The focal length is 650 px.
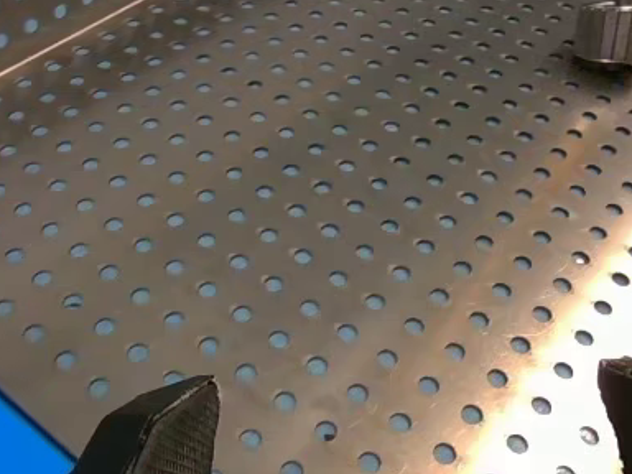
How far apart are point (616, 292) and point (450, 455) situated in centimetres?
8.7

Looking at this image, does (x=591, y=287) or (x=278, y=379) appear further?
(x=591, y=287)

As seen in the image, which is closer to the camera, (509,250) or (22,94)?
(509,250)

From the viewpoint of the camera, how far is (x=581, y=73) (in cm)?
30.0

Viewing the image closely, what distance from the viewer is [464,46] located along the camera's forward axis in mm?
312

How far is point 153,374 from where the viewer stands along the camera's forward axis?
19.3cm

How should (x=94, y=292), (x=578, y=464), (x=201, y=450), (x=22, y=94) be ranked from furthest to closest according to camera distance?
(x=22, y=94)
(x=94, y=292)
(x=578, y=464)
(x=201, y=450)

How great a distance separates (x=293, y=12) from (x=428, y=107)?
92 mm

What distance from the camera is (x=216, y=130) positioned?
268 millimetres

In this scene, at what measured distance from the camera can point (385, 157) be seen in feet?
0.851

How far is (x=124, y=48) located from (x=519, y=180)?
0.607 ft

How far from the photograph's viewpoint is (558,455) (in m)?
0.177

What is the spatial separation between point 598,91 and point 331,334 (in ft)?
0.589

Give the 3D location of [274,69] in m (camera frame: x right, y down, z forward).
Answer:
(-0.018, -0.074, 0.299)

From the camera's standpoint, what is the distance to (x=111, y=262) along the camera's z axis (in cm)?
22.2

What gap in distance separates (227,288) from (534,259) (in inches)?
4.20

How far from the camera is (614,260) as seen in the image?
0.740 feet

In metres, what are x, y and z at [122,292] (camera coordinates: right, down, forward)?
(-0.063, 0.018, 0.213)

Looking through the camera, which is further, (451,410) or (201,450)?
(451,410)

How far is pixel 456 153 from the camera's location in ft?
0.858

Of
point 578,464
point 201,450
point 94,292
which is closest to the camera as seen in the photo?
point 201,450

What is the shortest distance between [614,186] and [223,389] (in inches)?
6.68

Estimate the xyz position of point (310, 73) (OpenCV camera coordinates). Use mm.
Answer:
(-2, -72, 295)
